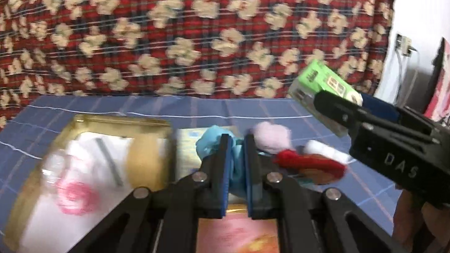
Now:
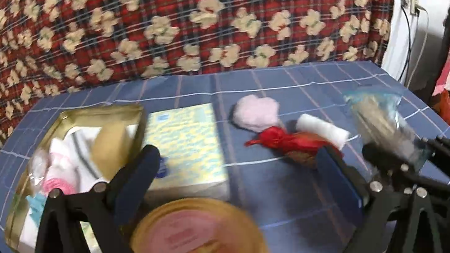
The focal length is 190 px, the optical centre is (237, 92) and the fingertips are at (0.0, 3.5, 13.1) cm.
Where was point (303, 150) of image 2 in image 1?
[318, 167]
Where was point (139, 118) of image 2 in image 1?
[167, 132]
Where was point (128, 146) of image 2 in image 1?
[162, 157]
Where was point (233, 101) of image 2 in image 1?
[248, 126]
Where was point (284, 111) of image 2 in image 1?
[294, 137]
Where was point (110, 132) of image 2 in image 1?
[144, 142]
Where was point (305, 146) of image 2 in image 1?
[319, 164]
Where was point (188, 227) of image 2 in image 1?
[239, 226]
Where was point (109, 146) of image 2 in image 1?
[145, 156]
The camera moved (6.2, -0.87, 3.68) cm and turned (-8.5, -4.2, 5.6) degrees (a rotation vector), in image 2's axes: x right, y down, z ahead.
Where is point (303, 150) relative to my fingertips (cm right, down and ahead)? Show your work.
Same point in image 1: (318, 167)
Lens distortion: too large to triangulate
Depth ~ 20.6 cm
Right of the camera ~ 7.7 cm
Down from the camera ~ 6.8 cm
Offset = (right, down, depth) - fingertips = (7.7, 6.8, 20.6) - (0.0, 3.5, 13.1) = (7.7, 3.3, 7.5) cm
Between the fingers? no
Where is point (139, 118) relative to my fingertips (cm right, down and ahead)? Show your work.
Same point in image 1: (167, 132)
Lens distortion: too large to triangulate
Depth ~ 24.0 cm
Right of the camera ~ -13.8 cm
Down from the camera ~ 3.6 cm
Offset = (right, down, depth) - fingertips = (-13.8, 3.6, 24.0) - (0.0, 3.5, 13.1) = (-13.8, 0.1, 10.9) cm
Between the fingers? no
